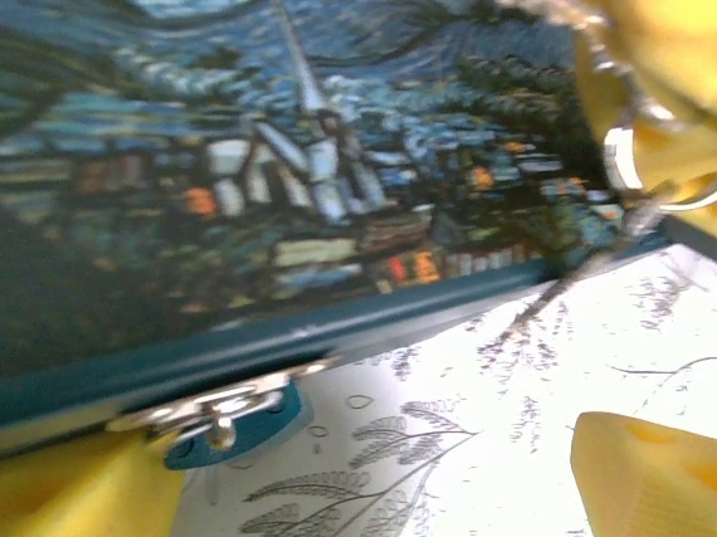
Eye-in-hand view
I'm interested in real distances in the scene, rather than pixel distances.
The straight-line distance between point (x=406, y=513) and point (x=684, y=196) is 3.7in.
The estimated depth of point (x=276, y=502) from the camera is 4.2in.
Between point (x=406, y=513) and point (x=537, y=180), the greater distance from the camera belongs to point (x=406, y=513).
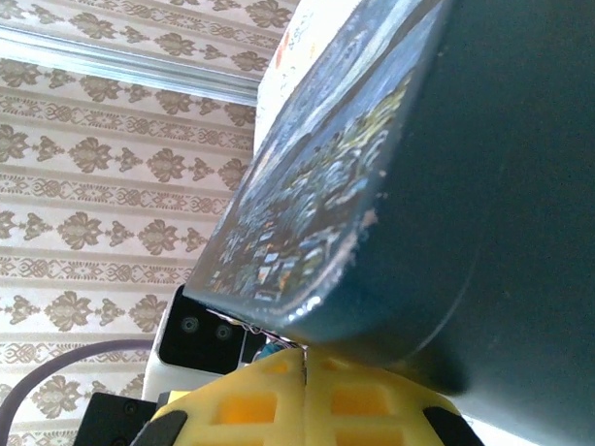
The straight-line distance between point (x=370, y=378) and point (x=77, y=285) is 28.5in.
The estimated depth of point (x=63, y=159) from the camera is 27.0in.
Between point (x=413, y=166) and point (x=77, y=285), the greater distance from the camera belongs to point (x=77, y=285).
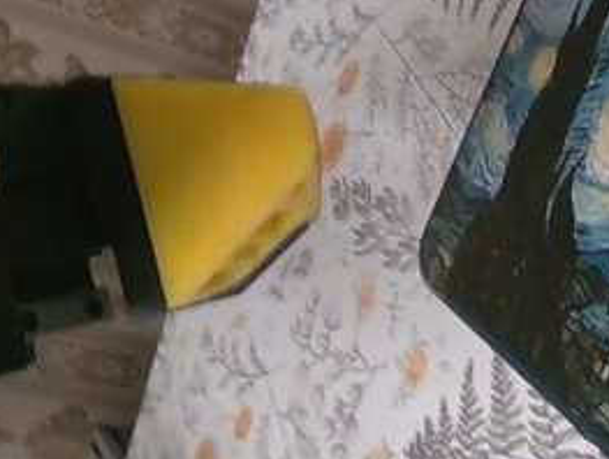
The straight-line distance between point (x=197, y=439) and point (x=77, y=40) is 12.8in.
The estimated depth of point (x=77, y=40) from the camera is 27.8in.
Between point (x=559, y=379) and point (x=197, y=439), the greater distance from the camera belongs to point (x=197, y=439).
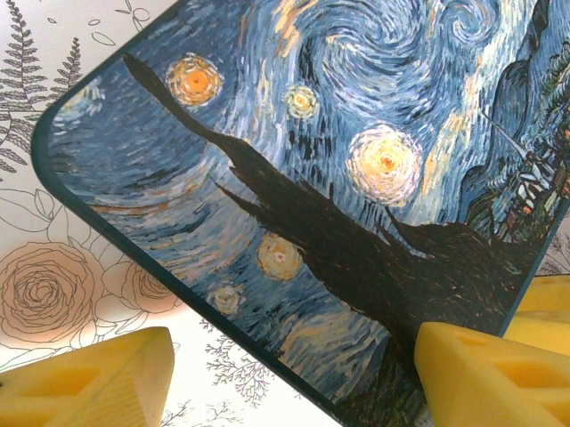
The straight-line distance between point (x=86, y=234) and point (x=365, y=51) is 4.9in.
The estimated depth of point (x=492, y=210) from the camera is 4.5in.
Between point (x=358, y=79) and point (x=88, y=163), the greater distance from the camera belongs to point (x=358, y=79).
